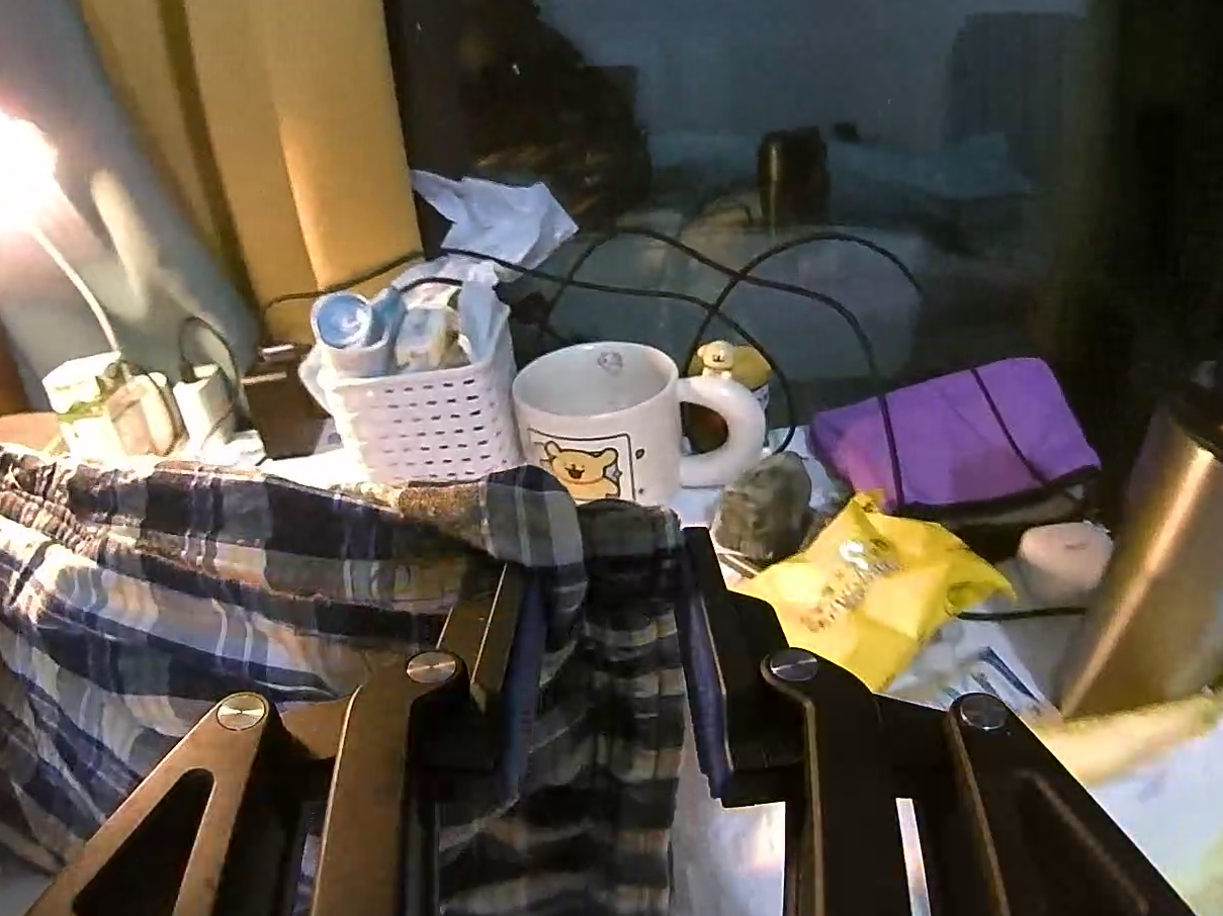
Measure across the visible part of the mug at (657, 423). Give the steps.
True span ~ 14.3 cm
Opposite edges: (517, 418), (765, 428)
Span in the image = sqrt((765 - 517)**2 + (428 - 418)**2) = 248 px
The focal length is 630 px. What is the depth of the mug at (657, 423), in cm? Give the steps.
Distance from the camera = focal length * true span / span in the image = 630 * 14.3 / 248 = 36.3 cm
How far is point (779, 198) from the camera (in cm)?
41.0
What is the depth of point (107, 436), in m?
0.36
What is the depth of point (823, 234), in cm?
41.6
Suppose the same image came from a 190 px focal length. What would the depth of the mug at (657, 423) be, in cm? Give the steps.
Distance from the camera = focal length * true span / span in the image = 190 * 14.3 / 248 = 11.0 cm
